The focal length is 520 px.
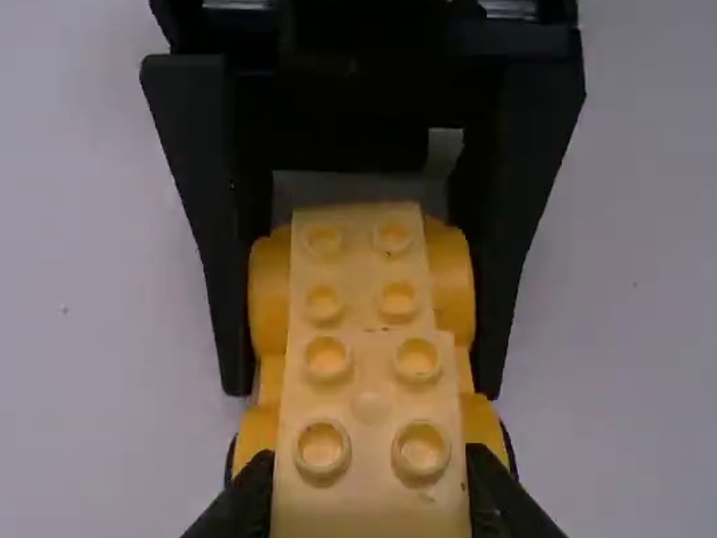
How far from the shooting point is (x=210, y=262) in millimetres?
124

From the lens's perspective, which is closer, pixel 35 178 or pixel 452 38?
pixel 452 38

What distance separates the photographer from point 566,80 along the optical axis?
118 mm

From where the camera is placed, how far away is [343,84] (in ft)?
0.43

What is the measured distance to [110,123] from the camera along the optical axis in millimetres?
211

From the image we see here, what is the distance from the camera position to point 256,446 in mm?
102

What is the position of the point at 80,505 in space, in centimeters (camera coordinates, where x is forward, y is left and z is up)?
(13.2, 7.1, -6.0)

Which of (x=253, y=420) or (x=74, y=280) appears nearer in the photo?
(x=253, y=420)

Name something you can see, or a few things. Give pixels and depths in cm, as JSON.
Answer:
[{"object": "yellow block", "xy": [372, 530], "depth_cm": 8.3}]

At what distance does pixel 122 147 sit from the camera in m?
0.20

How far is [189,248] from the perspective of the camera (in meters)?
0.17

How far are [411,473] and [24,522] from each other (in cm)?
10.8

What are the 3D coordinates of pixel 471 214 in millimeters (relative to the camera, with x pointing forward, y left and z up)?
(144, -31, 15)

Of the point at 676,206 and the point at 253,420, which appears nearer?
the point at 253,420

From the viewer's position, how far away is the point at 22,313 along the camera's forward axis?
6.46 inches

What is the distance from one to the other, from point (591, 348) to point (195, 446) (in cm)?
11.5

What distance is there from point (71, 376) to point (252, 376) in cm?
5.7
